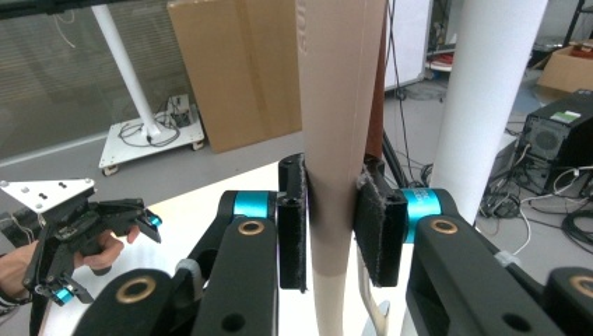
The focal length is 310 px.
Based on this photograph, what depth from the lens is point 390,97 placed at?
7.759 ft

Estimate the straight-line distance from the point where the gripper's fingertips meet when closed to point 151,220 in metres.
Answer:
0.36

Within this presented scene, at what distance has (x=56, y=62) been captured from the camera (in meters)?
2.07

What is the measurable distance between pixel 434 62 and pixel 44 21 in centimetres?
279.5

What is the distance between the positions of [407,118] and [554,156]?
3.117 feet

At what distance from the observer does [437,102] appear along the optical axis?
2.23 m

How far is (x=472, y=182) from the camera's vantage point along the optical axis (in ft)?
0.33

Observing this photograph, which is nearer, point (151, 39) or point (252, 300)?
point (252, 300)

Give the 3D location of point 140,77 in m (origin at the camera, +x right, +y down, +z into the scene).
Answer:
(-1.185, -0.677, 2.291)

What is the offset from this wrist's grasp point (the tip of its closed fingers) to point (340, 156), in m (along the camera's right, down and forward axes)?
(0.003, -0.010, -0.028)

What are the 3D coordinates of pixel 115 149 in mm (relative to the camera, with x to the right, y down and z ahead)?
(-1222, -121, 2036)

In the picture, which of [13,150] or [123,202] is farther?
[13,150]

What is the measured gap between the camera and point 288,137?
2033mm

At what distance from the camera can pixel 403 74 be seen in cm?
228.0

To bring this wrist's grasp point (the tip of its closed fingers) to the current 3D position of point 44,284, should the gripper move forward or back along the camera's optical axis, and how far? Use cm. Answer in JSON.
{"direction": "forward", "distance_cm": 20.6}

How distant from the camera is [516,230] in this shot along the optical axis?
1.24 m

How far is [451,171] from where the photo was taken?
0.10 meters

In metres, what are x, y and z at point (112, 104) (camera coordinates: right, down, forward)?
(-1.417, -0.483, 2.322)

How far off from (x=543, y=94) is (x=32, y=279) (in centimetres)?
273.5

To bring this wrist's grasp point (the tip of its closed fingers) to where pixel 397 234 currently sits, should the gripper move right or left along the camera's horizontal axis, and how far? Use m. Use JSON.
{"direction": "right", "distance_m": 0.017}

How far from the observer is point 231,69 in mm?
1755

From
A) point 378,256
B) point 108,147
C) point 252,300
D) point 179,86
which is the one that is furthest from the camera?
point 179,86

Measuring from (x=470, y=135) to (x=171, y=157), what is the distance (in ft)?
6.93

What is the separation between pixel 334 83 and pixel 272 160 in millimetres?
1773

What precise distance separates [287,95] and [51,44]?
1.62 meters

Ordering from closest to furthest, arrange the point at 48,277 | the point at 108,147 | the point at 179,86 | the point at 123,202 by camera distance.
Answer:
the point at 48,277 < the point at 123,202 < the point at 108,147 < the point at 179,86

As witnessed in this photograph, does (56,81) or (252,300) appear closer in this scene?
(252,300)
